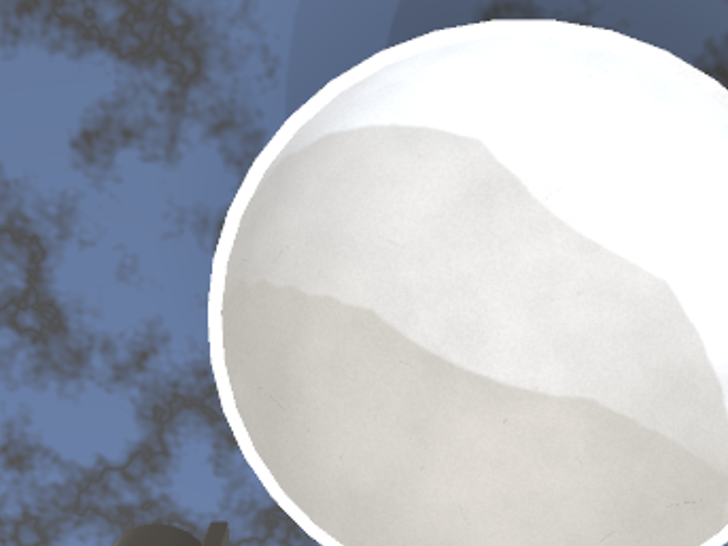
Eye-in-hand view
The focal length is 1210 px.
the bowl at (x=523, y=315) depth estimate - 0.304 m
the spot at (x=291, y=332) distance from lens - 0.294 m
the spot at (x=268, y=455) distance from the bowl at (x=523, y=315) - 0.074 m
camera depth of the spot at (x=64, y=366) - 0.326 m
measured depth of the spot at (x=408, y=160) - 0.292 m
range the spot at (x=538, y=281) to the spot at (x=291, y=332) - 0.063 m
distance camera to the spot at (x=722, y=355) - 0.287 m
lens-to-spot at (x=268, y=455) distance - 0.279 m
